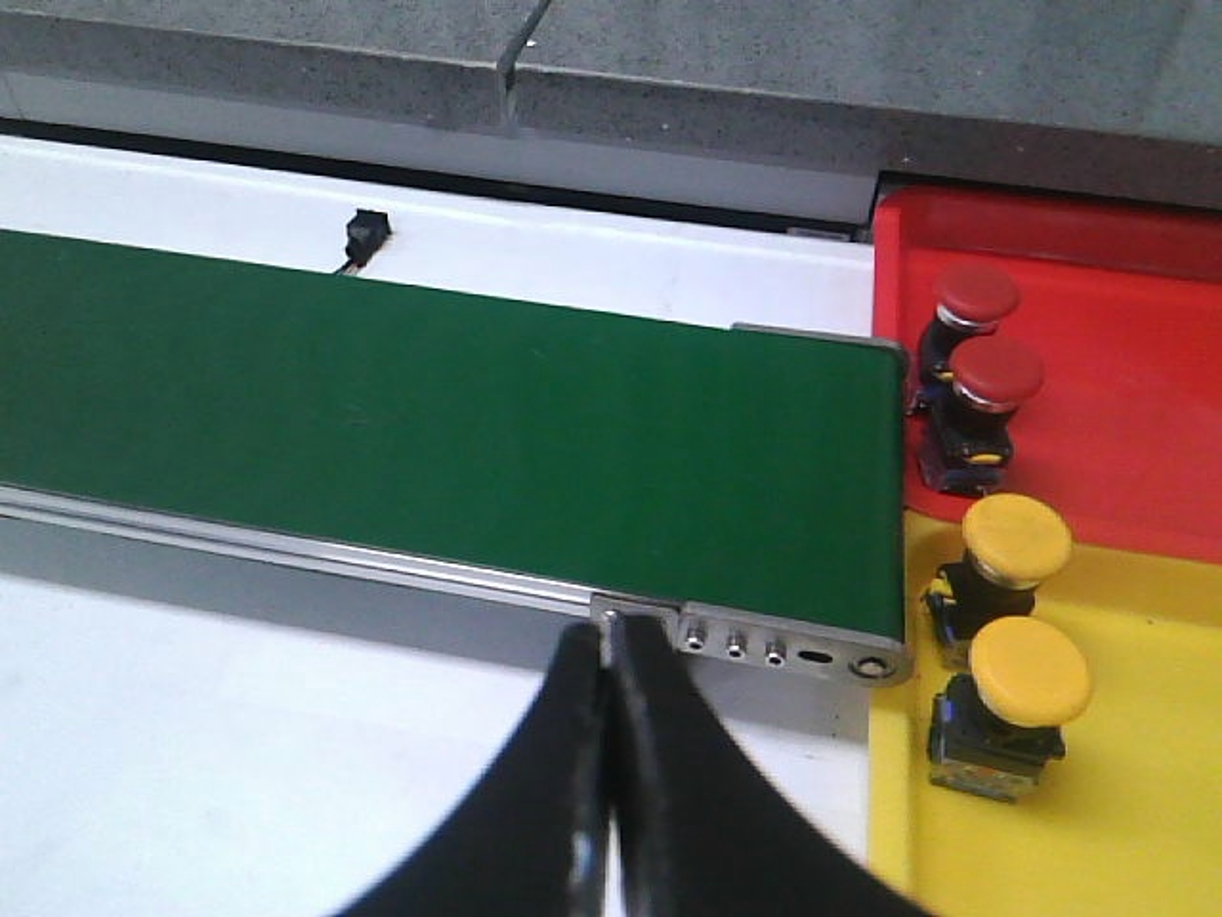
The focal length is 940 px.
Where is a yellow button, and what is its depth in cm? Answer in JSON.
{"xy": [1028, 669], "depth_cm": 30.3}
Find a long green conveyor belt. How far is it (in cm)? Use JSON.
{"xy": [608, 453], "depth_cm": 38.0}
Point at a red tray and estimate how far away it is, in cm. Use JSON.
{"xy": [1117, 444], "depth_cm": 46.6}
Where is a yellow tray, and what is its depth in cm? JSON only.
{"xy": [1117, 831], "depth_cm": 34.2}
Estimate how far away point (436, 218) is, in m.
0.606
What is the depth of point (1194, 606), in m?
0.394
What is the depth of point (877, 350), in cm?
41.7
